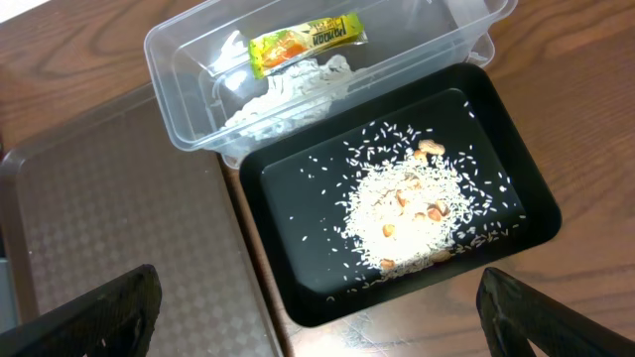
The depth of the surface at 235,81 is 15 inches.
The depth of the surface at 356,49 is 15 inches.
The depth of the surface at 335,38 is 14 inches.
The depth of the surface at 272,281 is 14 inches.
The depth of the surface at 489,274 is 3 inches.
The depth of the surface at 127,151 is 16 inches.
